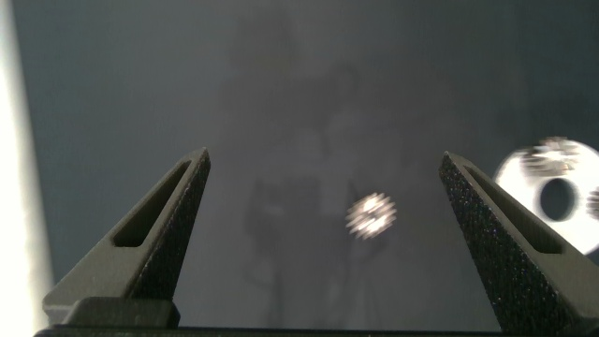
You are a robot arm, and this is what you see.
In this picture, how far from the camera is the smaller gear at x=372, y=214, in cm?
Around 35 cm.
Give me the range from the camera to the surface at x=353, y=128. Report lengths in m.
Around 0.35 m.
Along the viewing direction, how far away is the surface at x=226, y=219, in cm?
Around 35 cm.
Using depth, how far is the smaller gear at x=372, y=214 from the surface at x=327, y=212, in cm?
Around 5 cm.
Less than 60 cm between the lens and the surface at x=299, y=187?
Yes.
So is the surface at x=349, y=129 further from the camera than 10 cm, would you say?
Yes.
